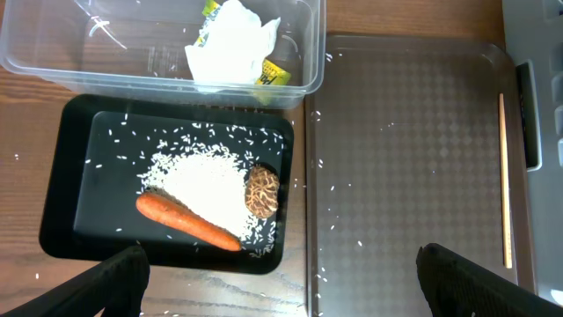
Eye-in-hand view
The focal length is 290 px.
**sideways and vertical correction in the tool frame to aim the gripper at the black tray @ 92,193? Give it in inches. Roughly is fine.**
The in-plane displacement from the gripper axis to the black tray @ 92,193 amounts to 9 in left and 5 in down.

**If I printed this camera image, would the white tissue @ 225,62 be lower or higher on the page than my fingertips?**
The white tissue @ 225,62 is higher in the camera image.

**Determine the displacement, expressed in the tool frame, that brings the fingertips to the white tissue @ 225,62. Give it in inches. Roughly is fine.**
Using the gripper's own axes, the move from the fingertips to the white tissue @ 225,62 is 3 in left, 1 in up and 11 in forward.

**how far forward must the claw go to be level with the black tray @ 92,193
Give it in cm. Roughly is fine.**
The forward offset of the black tray @ 92,193 from the gripper's fingertips along the gripper's axis is 23 cm.

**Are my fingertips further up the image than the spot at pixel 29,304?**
Yes.

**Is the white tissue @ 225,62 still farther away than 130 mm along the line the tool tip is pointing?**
yes

